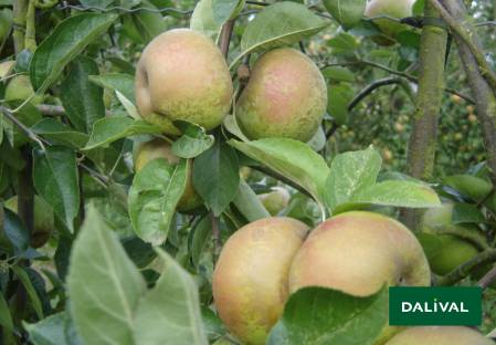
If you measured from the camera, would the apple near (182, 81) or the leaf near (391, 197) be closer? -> the leaf
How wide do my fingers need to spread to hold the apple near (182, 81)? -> 74 mm
